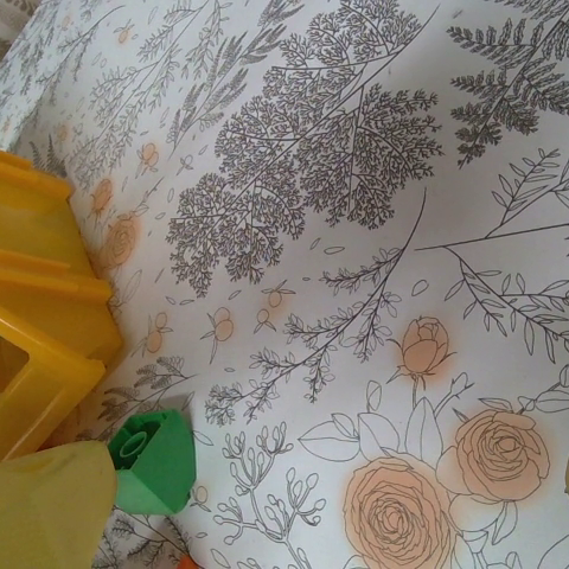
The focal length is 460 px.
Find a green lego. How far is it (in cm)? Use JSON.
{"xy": [151, 449], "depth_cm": 18.5}
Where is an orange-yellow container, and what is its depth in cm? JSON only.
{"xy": [25, 281], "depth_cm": 20.6}
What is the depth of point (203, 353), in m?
0.21
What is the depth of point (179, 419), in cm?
20.1
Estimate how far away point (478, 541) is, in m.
0.14
